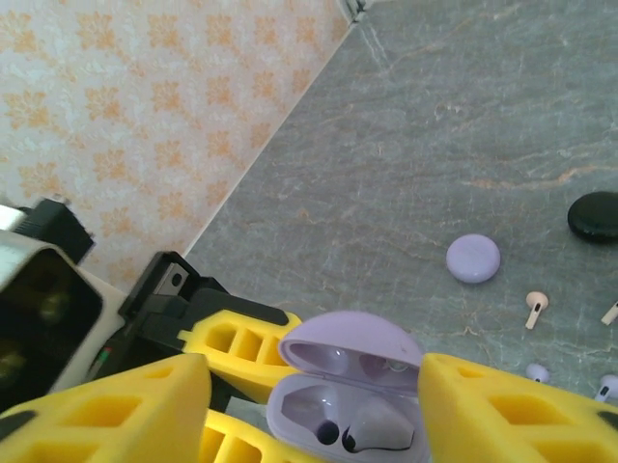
(1) In a frame centered on the pale earbud at pixel (380, 426) with image x pointing right, is the x coordinate of the purple disc positive or negative?
1: negative
2: positive
Solution: 2
(2) If a detector's box for the pale earbud at pixel (380, 426) landed squarely on the purple disc, is the box displaced to the left or right of where it belongs?
1: right
2: left
Solution: 1
(3) Sorting items by how far they are from the camera, farthest first, does the pale earbud at pixel (380, 426) come after the purple disc?
1: yes
2: no
Solution: 1
